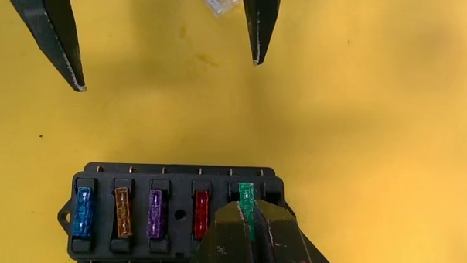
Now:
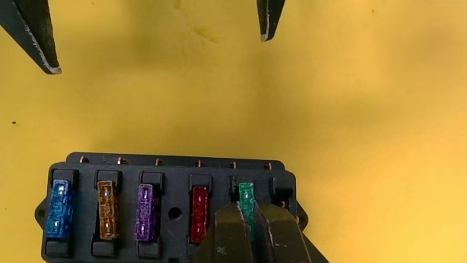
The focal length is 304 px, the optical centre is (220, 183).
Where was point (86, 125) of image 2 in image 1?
[104, 138]
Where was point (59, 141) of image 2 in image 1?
[80, 152]
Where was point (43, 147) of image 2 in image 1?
[66, 157]
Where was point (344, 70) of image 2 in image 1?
[326, 89]
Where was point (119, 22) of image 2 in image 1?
[132, 50]
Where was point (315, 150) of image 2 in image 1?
[303, 157]
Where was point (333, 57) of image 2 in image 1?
[316, 78]
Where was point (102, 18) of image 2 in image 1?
[117, 47]
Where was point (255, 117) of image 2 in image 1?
[250, 129]
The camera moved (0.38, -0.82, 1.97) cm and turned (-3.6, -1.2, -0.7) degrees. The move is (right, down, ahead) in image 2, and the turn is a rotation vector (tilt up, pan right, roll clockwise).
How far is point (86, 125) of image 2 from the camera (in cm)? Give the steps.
Same point in image 1: (104, 138)
Lens distortion: small
Corrected for the turn = (104, 138) rotated by (3.6, 1.2, 0.7) degrees = (111, 117)
Shift in x = 111 - 86 = 25 px
Pixels from centre = 111 - 220 = -109 px
Depth = (focal length * move right - pixels from centre * move ahead) / shift = (304 * 0.38 - (-109) * 1.97) / 25 = (115.52 - (-214.73)) / 25 = 330.25 / 25 = 13.2 cm
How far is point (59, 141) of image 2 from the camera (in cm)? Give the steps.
Same point in image 1: (80, 152)
Lens distortion: small
Corrected for the turn = (80, 152) rotated by (3.6, 1.2, 0.7) degrees = (87, 131)
Shift in x = 87 - 59 = 28 px
Pixels from centre = 87 - 220 = -133 px
Depth = (focal length * move right - pixels from centre * move ahead) / shift = (304 * 0.38 - (-133) * 1.97) / 28 = (115.52 - (-262.01)) / 28 = 377.53 / 28 = 13.5 cm
